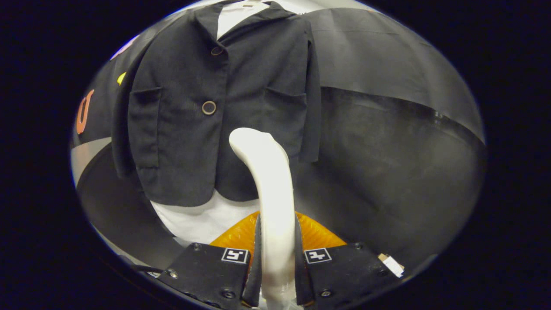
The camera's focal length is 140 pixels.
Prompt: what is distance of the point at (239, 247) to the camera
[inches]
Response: Around 2.9 inches.

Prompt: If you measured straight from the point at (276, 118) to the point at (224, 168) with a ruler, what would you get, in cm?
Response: approx 14.2 centimetres

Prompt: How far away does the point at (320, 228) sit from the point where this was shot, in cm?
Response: About 9.9 centimetres.

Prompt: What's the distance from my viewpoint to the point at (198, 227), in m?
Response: It's 0.235 metres away.

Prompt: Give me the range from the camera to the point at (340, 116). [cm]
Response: About 43.3 centimetres from the camera.

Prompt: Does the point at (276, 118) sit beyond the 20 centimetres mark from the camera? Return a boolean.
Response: True

